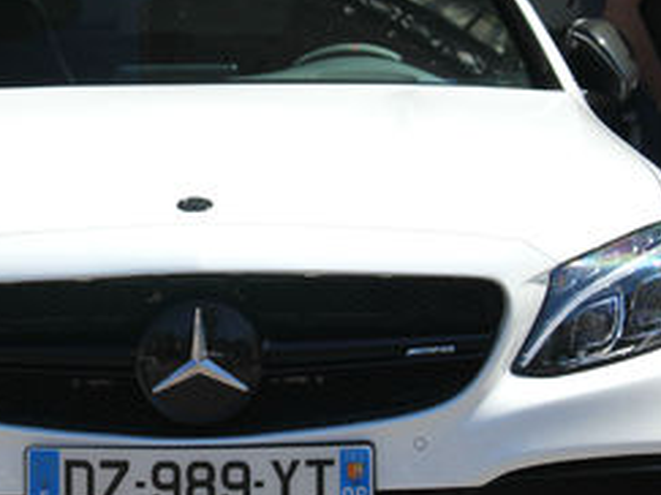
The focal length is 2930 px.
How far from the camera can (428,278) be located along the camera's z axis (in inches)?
188

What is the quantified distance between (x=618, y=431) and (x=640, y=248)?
365mm

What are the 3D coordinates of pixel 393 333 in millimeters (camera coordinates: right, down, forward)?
(101, 139, 4759)

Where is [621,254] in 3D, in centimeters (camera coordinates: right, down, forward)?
(49, 1, 495)

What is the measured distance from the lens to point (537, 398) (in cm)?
474

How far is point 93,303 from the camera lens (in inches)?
186

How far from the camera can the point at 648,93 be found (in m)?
8.29

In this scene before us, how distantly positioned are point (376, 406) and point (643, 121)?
12.6ft

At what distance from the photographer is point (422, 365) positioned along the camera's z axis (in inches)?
187

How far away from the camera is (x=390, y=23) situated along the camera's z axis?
6.26 m

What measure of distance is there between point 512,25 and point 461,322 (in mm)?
1588

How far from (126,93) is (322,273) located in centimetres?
116

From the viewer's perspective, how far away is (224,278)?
4729 mm

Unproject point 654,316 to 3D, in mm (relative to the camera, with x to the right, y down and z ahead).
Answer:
(544, 116, 4960)

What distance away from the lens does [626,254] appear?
496 centimetres

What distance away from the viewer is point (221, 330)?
4.69m

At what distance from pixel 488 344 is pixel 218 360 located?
446 millimetres

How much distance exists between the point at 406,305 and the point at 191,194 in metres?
0.44
